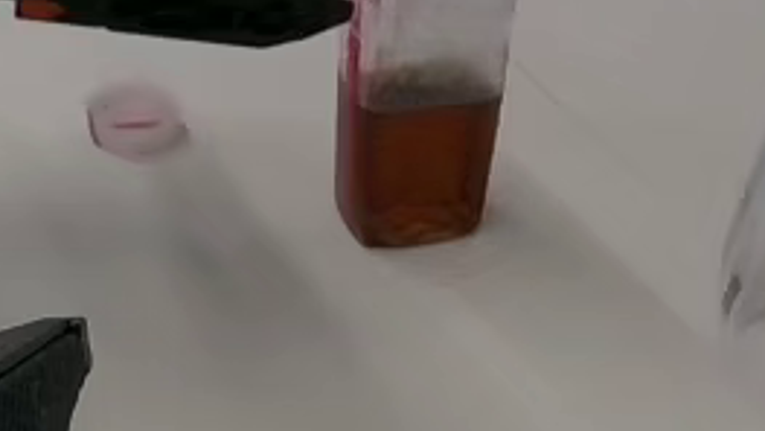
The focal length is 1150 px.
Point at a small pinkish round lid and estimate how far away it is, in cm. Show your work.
Pixel: (135, 117)
Edges: (88, 122), (184, 122)
Size in pixels = 184 - 88 = 96 px
Physical size: about 4.0 cm
Distance = focal length * physical size / size in pixels = 1150 * 4.0 / 96 = 47.9 cm
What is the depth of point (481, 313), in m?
0.403
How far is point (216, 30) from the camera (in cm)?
38.2
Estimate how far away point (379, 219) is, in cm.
41.8
